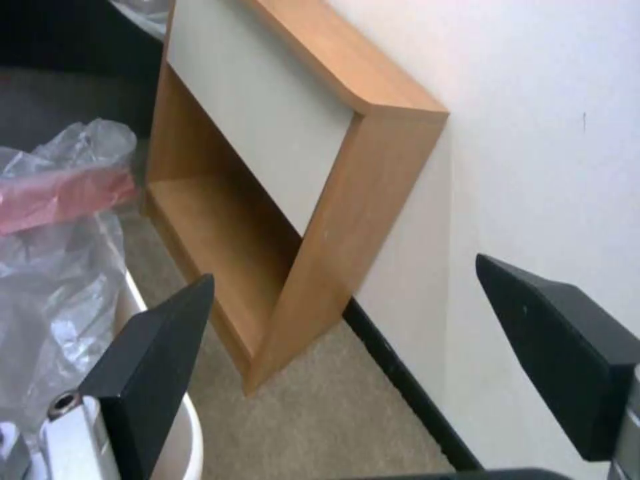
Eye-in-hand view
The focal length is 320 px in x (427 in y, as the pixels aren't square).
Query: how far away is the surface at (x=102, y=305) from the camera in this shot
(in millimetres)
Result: 318 mm
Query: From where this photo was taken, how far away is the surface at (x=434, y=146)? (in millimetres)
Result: 649 mm
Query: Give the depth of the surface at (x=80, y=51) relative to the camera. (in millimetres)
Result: 567 mm
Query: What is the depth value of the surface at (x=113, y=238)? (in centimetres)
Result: 33.6 cm
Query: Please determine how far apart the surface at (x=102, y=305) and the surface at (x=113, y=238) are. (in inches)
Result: 2.1 in
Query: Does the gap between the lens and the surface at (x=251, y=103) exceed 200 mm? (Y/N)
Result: Y
